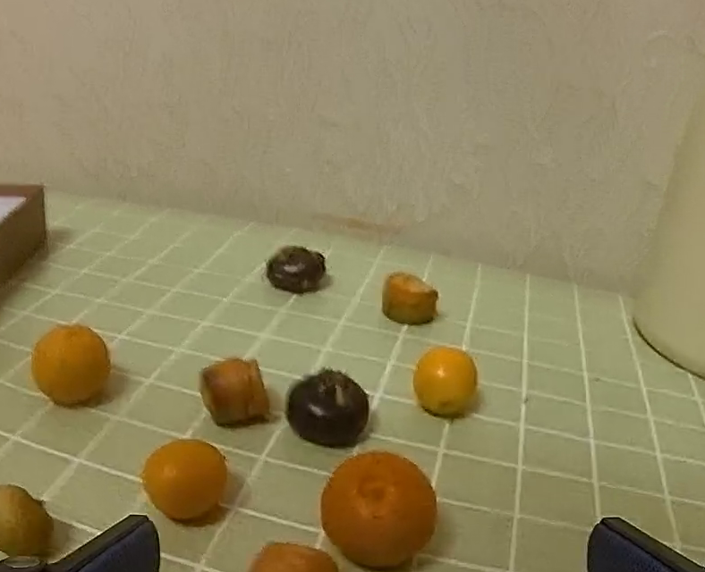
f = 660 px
camera range to the green checked cloth @ (689,460) ... 32 cm
Euclidean distance the green checked cloth @ (689,460) to the spot at (626,386) ... 7 cm
camera range to the spot at (315,174) ... 56 cm
farther from camera (the spot at (626,386) vs the spot at (161,273)) ... the spot at (161,273)
viewer distance to the spot at (595,86) ... 48 cm
distance from the spot at (595,86) to the spot at (161,273) ... 35 cm
